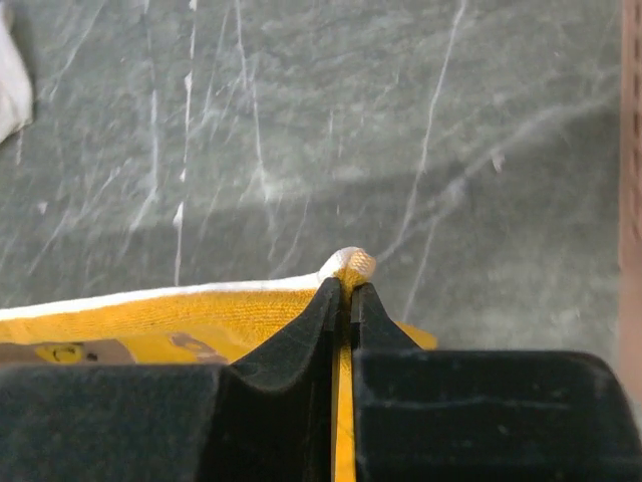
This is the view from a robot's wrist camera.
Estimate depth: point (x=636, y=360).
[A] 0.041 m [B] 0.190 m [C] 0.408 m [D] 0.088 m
B
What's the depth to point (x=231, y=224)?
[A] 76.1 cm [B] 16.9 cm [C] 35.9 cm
C
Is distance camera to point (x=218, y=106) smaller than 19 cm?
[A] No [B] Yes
A
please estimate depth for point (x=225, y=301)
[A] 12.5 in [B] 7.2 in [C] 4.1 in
B
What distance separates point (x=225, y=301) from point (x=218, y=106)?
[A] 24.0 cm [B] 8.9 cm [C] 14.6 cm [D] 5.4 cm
A
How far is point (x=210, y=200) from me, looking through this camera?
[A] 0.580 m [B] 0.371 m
B
